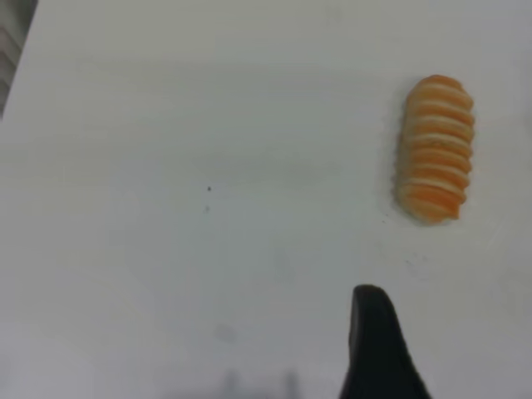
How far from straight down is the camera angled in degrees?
about 22 deg
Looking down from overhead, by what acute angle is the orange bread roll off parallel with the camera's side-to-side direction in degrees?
about 78 deg
